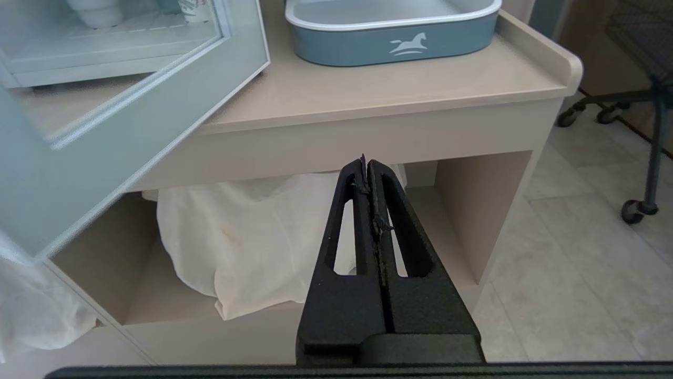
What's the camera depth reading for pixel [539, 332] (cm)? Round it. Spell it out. One hundred seven centimetres
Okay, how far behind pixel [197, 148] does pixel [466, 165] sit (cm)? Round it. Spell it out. Thirty-two centimetres
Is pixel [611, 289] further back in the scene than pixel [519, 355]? Yep
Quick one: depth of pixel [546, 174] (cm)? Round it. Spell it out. One hundred fifty-five centimetres
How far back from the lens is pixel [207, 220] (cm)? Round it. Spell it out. Sixty-eight centimetres
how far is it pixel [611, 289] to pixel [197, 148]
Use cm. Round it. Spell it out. One hundred thirty-nine centimetres
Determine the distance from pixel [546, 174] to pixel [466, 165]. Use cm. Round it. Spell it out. One hundred two centimetres
